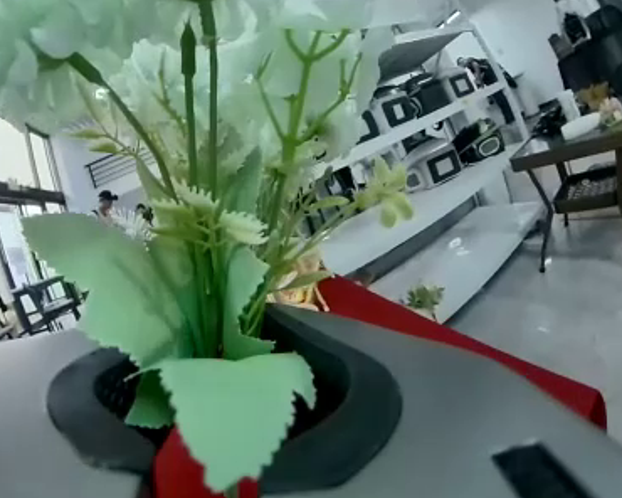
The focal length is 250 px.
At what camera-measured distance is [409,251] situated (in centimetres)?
197.5

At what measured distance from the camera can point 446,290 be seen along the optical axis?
1446mm

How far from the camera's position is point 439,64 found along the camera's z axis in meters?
1.714

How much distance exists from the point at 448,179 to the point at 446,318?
2.681 feet

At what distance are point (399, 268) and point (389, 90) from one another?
1.146m

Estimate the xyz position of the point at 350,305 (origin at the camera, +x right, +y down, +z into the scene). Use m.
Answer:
(0.074, 0.104, 0.499)

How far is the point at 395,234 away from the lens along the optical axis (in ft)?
3.930

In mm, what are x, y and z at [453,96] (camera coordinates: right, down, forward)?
(1005, -920, 1486)

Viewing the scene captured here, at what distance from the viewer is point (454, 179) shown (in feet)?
5.059

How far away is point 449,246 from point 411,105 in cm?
99.6

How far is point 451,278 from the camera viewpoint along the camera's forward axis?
151.6 centimetres

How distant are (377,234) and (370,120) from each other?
584 millimetres

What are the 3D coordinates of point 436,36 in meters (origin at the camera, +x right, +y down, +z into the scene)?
(0.801, -1.105, 1.129)

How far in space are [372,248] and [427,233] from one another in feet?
3.590

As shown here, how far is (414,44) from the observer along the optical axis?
1.145 metres

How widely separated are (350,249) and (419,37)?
3.838 feet

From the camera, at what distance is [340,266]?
1105 mm

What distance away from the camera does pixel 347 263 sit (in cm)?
111.2
